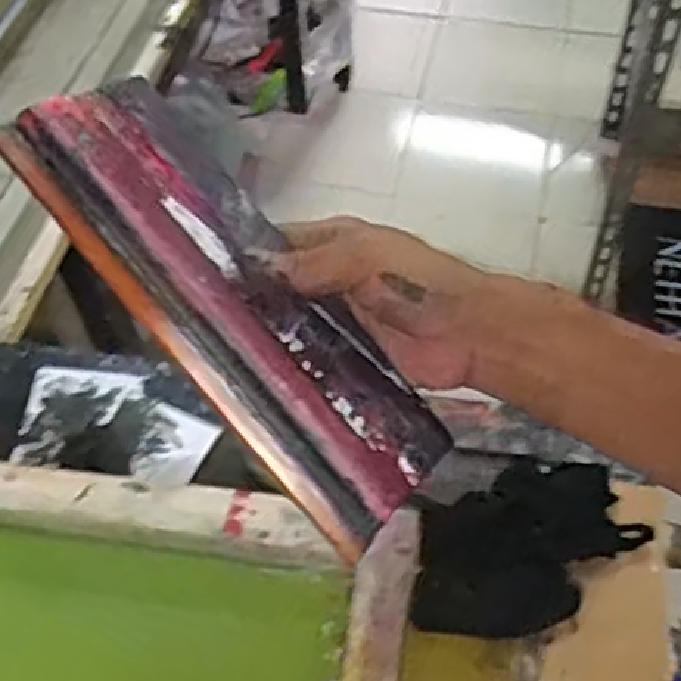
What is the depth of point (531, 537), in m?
0.571
